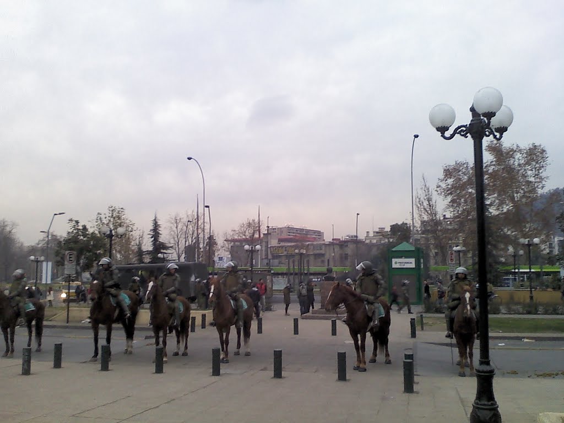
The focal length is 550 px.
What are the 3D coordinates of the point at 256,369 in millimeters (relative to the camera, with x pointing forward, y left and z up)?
(13727, 643, -3977)

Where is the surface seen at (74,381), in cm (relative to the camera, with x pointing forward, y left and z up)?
(1205, 457, -376)

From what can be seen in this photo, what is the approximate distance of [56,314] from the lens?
100 ft

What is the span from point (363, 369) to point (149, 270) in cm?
2458

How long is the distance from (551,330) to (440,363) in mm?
10151

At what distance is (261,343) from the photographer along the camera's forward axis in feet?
62.8

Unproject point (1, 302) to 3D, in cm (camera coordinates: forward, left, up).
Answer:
(1655, 848, -274)

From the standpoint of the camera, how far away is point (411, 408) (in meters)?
9.45

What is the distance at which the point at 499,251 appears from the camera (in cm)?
5303

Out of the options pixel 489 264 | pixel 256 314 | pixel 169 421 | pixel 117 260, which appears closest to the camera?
pixel 169 421

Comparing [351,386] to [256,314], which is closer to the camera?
[351,386]

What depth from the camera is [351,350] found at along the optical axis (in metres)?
17.3

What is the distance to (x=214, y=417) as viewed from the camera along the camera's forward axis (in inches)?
349

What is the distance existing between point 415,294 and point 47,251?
43250mm

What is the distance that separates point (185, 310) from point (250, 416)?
26.0 feet

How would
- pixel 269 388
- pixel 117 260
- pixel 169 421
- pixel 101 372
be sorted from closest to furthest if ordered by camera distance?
1. pixel 169 421
2. pixel 269 388
3. pixel 101 372
4. pixel 117 260

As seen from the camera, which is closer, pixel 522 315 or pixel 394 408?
pixel 394 408

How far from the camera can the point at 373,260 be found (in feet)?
257

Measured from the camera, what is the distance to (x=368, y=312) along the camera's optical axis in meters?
13.6

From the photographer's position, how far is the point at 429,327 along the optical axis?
78.1 feet

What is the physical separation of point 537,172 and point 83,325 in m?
46.0

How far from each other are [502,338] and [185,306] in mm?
12149

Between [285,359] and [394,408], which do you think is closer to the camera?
[394,408]
